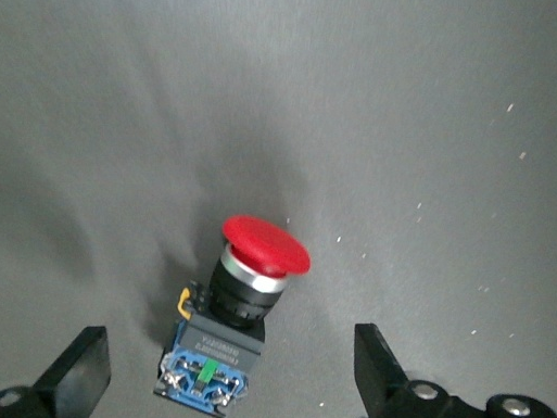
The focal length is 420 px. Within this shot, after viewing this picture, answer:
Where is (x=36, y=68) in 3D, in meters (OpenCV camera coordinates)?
(-0.100, -0.058, 0.167)

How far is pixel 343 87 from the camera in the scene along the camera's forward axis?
182mm

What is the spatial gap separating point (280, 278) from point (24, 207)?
115 millimetres

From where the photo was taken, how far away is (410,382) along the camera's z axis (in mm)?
116

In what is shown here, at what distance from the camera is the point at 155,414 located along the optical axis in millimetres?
204

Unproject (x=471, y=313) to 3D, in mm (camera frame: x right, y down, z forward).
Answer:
(94, 51, 211)

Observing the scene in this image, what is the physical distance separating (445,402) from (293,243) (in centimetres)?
8.3

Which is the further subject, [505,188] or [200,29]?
[505,188]

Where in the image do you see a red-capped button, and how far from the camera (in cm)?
(231,324), 16.7 cm

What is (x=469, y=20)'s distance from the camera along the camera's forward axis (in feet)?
0.60

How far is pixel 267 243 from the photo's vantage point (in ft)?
0.53

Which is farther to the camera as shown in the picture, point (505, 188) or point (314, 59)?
point (505, 188)

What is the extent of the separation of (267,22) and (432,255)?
5.11 inches

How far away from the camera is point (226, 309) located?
165mm

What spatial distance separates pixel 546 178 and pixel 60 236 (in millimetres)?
224

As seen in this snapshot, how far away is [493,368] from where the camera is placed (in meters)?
0.22

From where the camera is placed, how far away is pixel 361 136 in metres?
0.19
